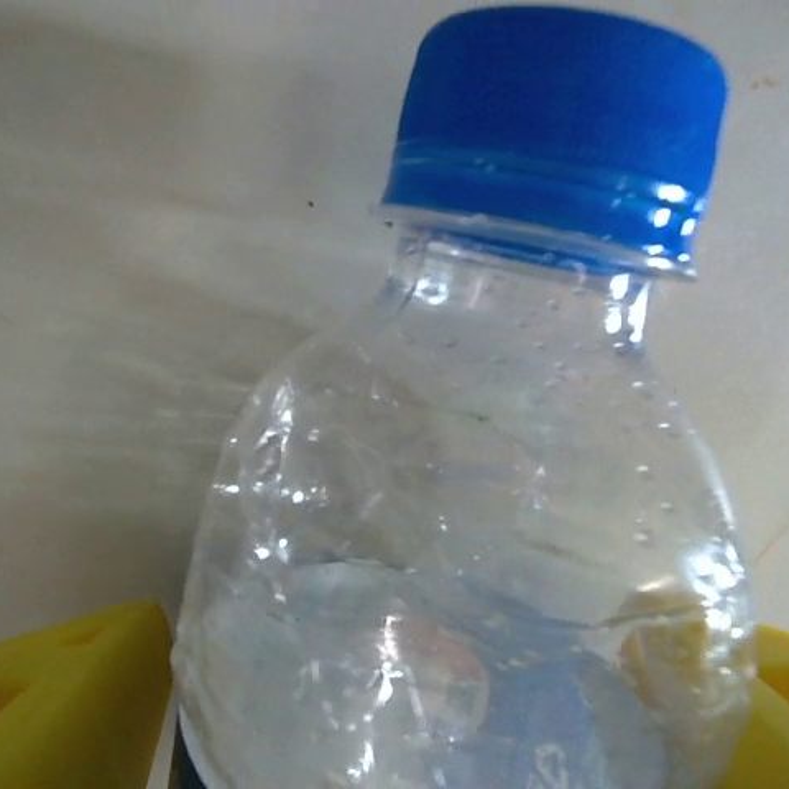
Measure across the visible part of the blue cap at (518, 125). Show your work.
Physical size ≈ 3.1 cm
Edges: (404, 102), (715, 166)
Size in the image = √((715 - 404)² + (166 - 102)²) = 318 px
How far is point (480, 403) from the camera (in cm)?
7.2
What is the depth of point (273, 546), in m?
0.071
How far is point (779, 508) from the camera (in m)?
0.107
